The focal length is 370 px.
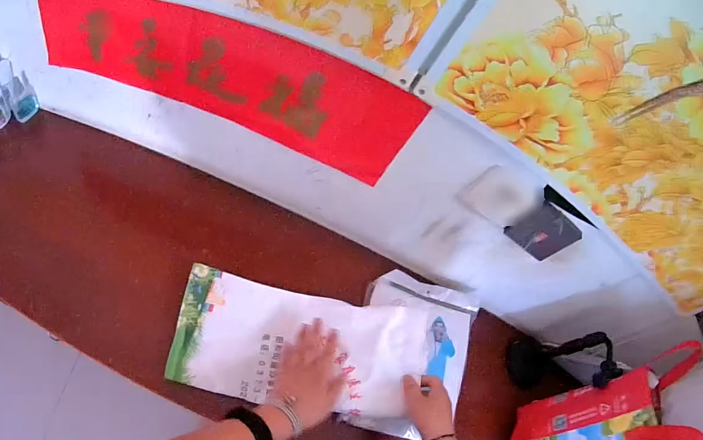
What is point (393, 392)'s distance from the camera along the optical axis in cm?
49.3

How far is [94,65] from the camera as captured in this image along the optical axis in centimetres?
47.1

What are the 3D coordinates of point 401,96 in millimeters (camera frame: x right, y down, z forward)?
(59, -145, 414)

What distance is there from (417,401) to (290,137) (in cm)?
40.9

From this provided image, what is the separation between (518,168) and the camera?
43.3 cm

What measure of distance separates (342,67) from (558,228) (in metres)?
0.356

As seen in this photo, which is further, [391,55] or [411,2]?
[391,55]

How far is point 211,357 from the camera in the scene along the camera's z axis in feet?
1.504

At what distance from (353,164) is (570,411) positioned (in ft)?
1.717

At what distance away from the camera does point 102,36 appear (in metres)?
0.423

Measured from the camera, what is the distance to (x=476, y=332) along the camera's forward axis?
69.6 cm

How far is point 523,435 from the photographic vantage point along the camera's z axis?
52.2 centimetres

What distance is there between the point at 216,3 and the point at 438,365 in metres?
0.600

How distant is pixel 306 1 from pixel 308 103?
150mm

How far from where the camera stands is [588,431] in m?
0.432

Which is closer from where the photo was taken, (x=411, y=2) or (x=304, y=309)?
(x=411, y=2)

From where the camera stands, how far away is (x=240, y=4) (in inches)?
13.88

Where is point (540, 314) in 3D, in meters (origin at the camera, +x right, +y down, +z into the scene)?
(0.372, 0.165, 0.642)

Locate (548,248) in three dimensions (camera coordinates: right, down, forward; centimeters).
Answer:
(30.0, 3.0, 51.2)

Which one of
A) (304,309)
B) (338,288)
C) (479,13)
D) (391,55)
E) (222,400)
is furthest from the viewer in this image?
(338,288)

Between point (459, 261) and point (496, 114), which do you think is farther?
point (459, 261)

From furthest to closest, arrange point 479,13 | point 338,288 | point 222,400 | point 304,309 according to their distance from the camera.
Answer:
point 338,288 > point 304,309 > point 222,400 > point 479,13

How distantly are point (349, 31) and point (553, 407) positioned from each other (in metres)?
0.630
